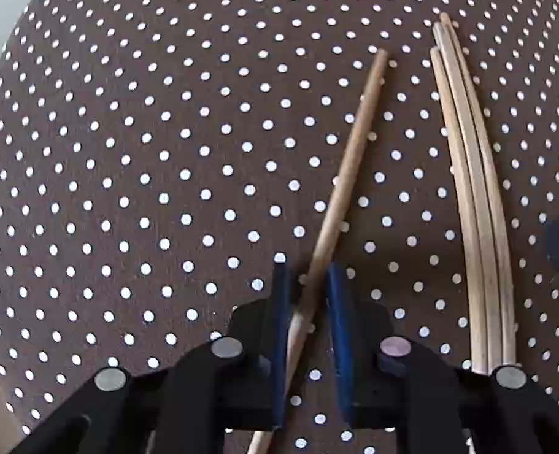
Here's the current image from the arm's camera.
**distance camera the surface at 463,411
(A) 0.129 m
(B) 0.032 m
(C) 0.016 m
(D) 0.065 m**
(D)

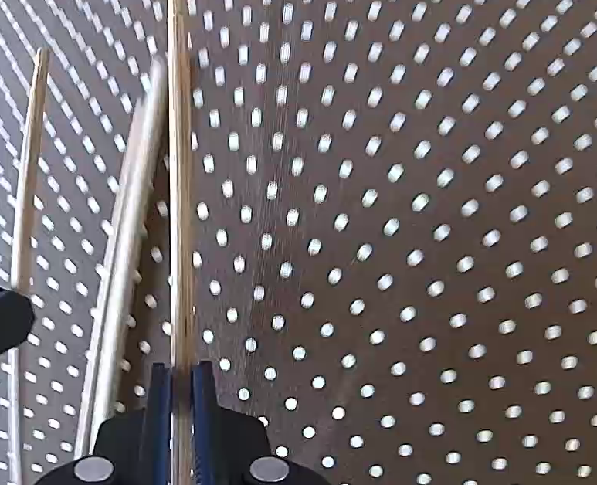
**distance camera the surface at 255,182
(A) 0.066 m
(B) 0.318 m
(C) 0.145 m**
(C)

